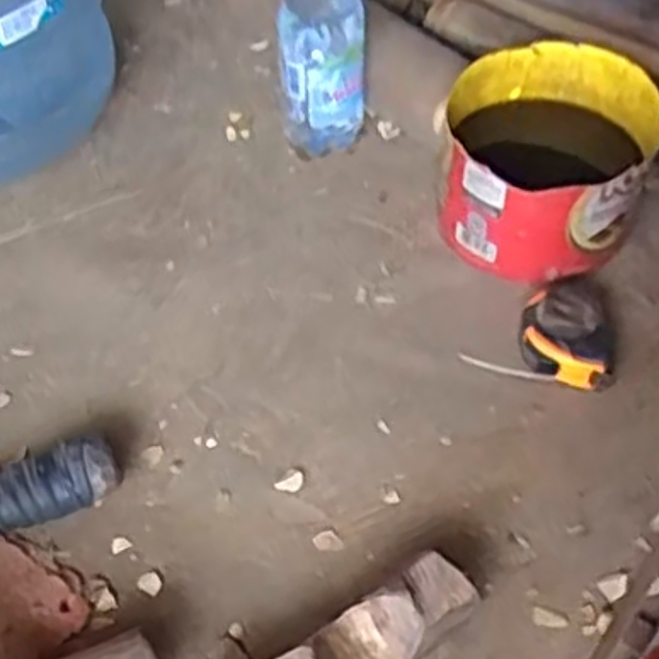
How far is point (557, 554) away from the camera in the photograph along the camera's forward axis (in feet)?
2.032

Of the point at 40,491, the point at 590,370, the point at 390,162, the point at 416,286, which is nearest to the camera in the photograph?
the point at 40,491

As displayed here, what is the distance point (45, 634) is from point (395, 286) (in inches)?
13.90

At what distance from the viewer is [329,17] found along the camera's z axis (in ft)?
2.496

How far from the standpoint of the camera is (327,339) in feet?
2.380

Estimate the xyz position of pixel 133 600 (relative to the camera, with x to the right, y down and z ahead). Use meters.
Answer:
(-0.120, 0.166, 0.594)

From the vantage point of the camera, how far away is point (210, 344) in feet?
2.361

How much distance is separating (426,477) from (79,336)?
0.273 m

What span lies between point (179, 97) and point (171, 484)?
0.398 meters

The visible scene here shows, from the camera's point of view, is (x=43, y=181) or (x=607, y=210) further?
(x=43, y=181)

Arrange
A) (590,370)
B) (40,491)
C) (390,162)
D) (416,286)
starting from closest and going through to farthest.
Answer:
(40,491) → (590,370) → (416,286) → (390,162)

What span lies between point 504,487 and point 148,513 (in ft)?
0.754

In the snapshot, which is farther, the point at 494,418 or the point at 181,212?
the point at 181,212

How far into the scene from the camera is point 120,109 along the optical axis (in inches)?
34.49

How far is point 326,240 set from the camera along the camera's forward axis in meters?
0.785

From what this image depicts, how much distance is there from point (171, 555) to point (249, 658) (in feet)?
0.286

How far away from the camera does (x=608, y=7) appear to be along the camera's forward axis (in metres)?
0.876

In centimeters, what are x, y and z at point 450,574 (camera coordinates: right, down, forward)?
(6.8, 13.7, 55.9)

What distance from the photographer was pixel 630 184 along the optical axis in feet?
2.265

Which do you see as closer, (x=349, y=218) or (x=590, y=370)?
(x=590, y=370)

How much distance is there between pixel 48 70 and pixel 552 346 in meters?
0.417

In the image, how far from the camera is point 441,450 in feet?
2.178

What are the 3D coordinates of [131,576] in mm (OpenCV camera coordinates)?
(-122, 153, 604)
